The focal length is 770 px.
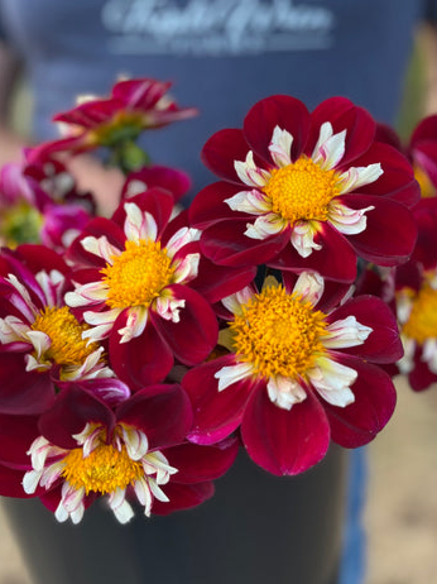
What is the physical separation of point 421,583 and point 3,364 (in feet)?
4.16

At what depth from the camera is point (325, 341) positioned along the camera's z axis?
273 millimetres

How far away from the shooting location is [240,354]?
0.27 m

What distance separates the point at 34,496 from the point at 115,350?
0.24 ft

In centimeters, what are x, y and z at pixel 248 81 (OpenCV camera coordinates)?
(3, -20, 74)

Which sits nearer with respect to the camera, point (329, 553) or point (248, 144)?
point (248, 144)

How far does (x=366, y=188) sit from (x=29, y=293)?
0.13 metres

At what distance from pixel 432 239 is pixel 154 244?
0.39 feet

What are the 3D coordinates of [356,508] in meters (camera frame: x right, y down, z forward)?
(0.13, 0.21, 0.76)

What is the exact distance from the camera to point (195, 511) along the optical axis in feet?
1.10

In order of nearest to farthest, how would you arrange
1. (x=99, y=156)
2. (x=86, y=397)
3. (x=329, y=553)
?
(x=86, y=397), (x=329, y=553), (x=99, y=156)

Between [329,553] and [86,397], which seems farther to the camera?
[329,553]

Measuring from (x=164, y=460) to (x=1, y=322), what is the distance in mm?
73

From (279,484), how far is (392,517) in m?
1.22

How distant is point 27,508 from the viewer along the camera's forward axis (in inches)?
13.6

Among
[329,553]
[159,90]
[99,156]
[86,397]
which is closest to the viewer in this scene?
[86,397]

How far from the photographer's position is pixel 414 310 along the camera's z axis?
1.09ft

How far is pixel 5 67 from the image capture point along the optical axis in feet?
2.87

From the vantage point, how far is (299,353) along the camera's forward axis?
272 mm

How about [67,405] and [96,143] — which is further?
[96,143]

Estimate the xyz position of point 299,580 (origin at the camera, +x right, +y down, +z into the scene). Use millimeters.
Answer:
(42, 147, 408)

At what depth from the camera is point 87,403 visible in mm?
251

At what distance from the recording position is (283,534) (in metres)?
0.37
